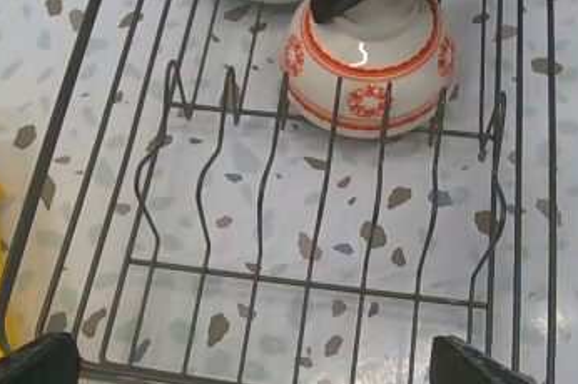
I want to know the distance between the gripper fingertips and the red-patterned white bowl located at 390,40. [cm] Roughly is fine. 27
